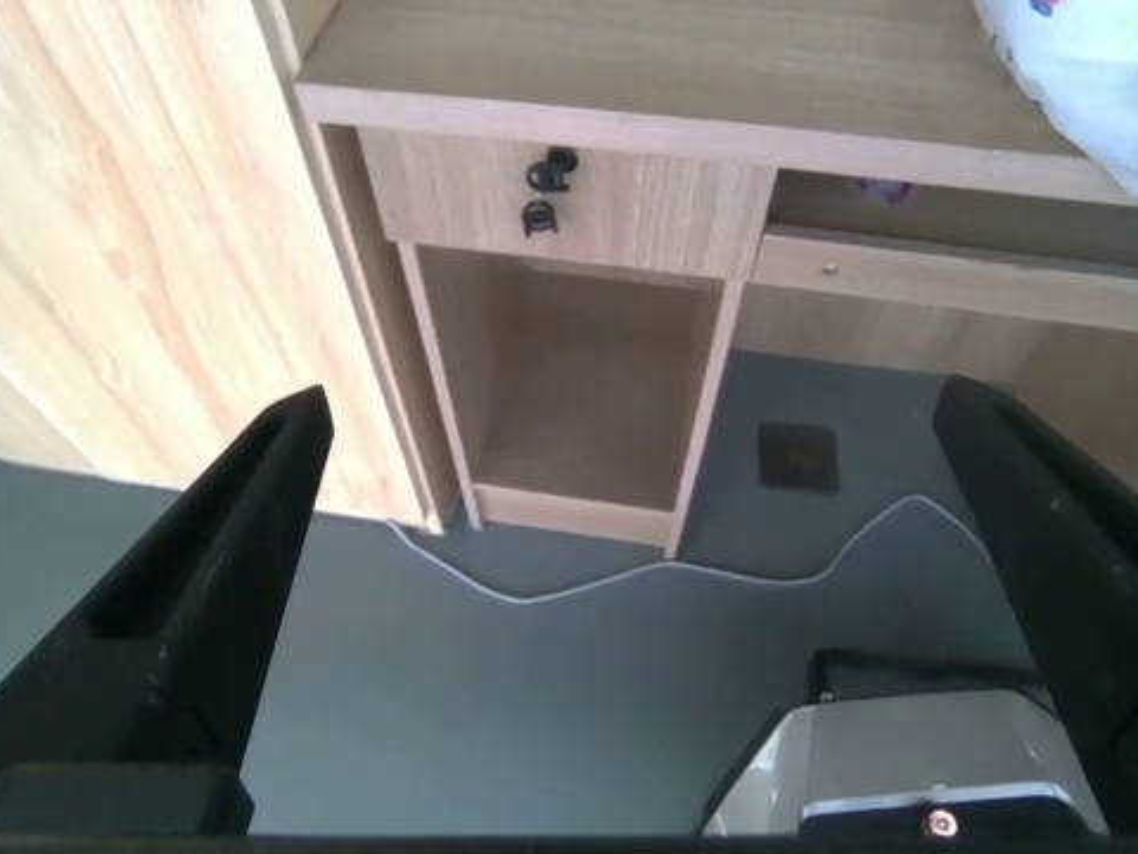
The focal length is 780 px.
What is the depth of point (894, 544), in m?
1.071
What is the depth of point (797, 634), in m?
1.007
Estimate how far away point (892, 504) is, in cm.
110.1
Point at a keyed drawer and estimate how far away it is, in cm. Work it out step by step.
Pixel: (648, 212)
Edges: (372, 183), (761, 224)
Apparent span = √((761 − 372)² + (224 − 183)²) = 391 px
True span ≈ 28.2 cm
Distance from the camera = focal length × true span / apparent span = 780 × 28.2 / 391 = 56.3 cm
